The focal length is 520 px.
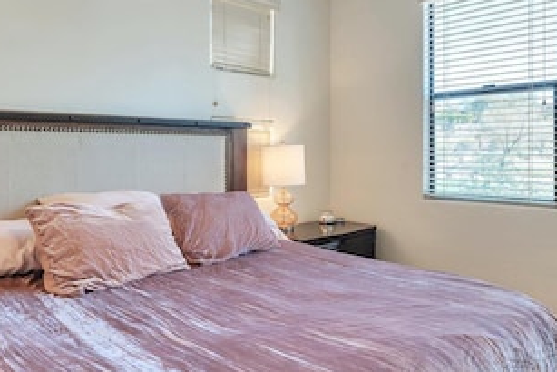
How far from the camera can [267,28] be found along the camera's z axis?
3872 mm

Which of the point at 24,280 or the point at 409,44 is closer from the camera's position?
the point at 24,280

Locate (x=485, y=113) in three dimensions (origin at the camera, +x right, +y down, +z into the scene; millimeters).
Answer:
(1383, -491, 3480)

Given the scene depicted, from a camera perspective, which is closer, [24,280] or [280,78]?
[24,280]

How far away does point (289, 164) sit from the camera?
3.57 metres

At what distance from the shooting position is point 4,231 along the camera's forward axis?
226cm

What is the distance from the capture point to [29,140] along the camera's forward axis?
2640mm

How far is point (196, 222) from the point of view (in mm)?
2595

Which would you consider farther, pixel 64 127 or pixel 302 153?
pixel 302 153

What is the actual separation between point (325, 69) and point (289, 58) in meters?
0.41

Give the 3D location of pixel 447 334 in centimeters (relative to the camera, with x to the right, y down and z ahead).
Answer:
(49, 43, 153)

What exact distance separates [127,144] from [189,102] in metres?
0.60

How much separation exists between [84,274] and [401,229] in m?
2.51

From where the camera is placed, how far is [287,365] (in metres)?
1.31

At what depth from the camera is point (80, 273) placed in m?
2.03

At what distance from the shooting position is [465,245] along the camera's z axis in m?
3.56

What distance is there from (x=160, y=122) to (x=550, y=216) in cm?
242

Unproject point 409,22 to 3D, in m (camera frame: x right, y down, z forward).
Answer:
(0.95, -1.20, 3.78)

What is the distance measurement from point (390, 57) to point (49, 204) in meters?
2.66

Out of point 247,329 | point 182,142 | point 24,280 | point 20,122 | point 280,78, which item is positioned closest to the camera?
point 247,329

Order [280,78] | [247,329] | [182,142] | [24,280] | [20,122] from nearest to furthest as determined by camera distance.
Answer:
[247,329]
[24,280]
[20,122]
[182,142]
[280,78]

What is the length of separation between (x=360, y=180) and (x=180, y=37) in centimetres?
179

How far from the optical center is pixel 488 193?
137 inches
